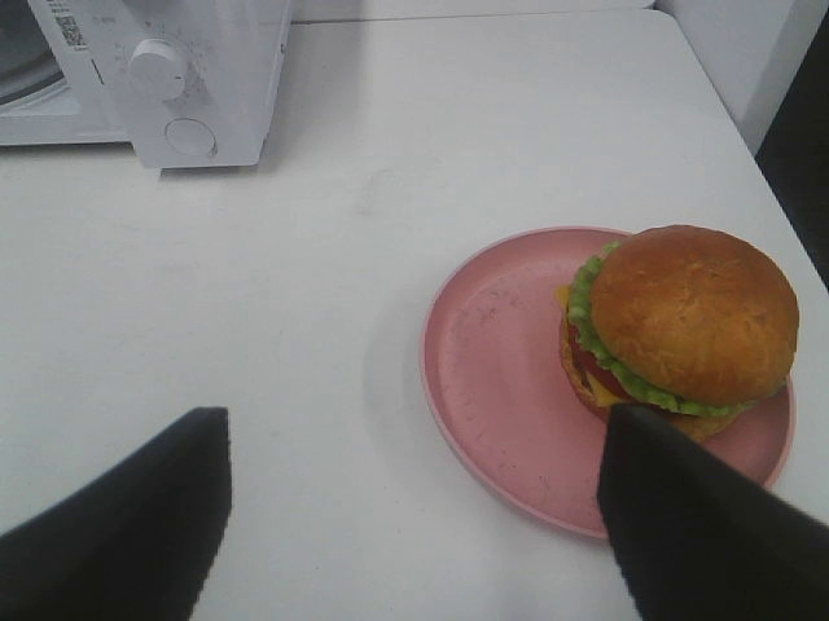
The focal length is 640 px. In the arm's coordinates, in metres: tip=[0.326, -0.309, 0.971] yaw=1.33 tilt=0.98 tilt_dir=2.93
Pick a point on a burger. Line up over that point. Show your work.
Burger: pixel (680, 325)
Going straight down, the gripper lands: below the image
Offset right in the image ≈ 0.116 m
Offset up in the image ≈ 0.107 m
Image right, in the arm's axes = (cos(yaw), sin(yaw)) = (cos(1.33), sin(1.33)) = (0.238, 0.971)
Image up, in the arm's axes = (-sin(yaw), cos(yaw)) = (-0.971, 0.238)
Move = offset right * image right + offset up * image up = 0.116 * (0.238, 0.971) + 0.107 * (-0.971, 0.238) = (-0.076, 0.138) m
Target = tip + move = (0.326, -0.309) + (-0.076, 0.138) = (0.250, -0.171) m
Distance to move = sqrt((-0.076)^2 + 0.138^2) = 0.158 m
Already lined up (within 0.02 m)? 0.158 >= 0.02, so no
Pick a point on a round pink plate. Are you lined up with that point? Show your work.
Round pink plate: pixel (499, 375)
Going straight down, the gripper lands: below the image
Offset right in the image ≈ 0.049 m
Offset up in the image ≈ 0.138 m
Image right, in the arm's axes = (cos(yaw), sin(yaw)) = (cos(1.33), sin(1.33)) = (0.238, 0.971)
Image up, in the arm's axes = (-sin(yaw), cos(yaw)) = (-0.971, 0.238)
Move = offset right * image right + offset up * image up = 0.049 * (0.238, 0.971) + 0.138 * (-0.971, 0.238) = (-0.122, 0.080) m
Target = tip + move = (0.326, -0.309) + (-0.122, 0.080) = (0.204, -0.229) m
Distance to move = sqrt((-0.122)^2 + 0.080^2) = 0.146 m
Lined up (within 0.02 m)? 0.146 >= 0.02, so no
